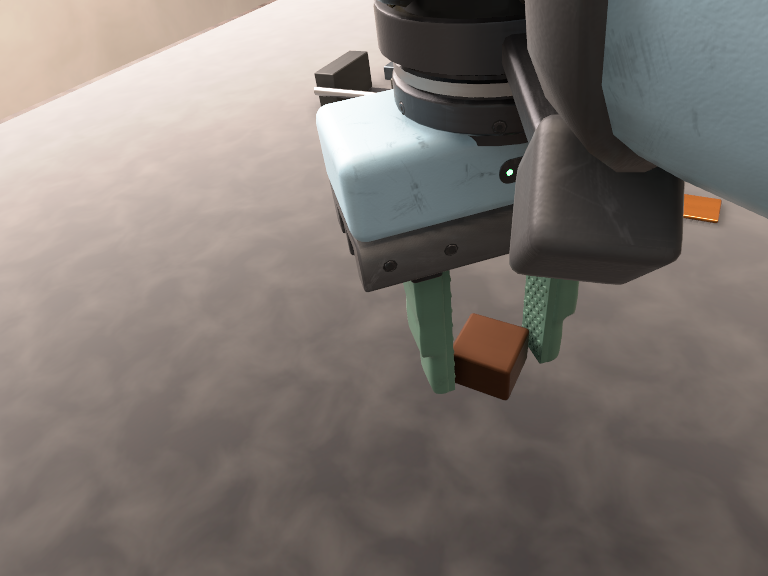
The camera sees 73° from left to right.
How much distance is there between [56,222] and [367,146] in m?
0.632

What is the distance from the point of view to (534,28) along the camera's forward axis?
64mm

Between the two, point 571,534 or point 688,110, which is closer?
point 688,110

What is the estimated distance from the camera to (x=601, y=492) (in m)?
0.306

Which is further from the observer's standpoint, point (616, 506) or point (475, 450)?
point (475, 450)

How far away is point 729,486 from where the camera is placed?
0.299m

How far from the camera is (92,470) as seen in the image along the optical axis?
14.17 inches

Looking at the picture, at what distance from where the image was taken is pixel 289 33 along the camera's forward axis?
1158mm

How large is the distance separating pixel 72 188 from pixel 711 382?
2.498 ft

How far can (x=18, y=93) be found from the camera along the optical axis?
2.134 m

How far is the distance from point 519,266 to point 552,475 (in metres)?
0.263

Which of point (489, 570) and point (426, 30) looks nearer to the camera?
point (426, 30)

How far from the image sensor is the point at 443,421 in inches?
13.99

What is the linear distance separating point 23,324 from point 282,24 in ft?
3.263

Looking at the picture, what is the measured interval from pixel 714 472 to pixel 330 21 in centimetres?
119.1

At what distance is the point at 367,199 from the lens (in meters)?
0.146

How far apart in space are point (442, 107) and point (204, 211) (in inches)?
20.68

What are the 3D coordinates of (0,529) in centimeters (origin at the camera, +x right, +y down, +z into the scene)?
(-25.0, 15.7, 33.5)

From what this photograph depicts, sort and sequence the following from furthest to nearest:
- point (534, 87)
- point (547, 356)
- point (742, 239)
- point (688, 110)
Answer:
1. point (742, 239)
2. point (547, 356)
3. point (534, 87)
4. point (688, 110)

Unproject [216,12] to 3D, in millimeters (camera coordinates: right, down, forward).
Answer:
(-933, -1535, 2867)

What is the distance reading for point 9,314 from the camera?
1.659 ft

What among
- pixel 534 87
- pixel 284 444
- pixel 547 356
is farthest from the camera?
pixel 284 444

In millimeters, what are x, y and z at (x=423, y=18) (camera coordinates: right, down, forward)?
(10, -66, 125)
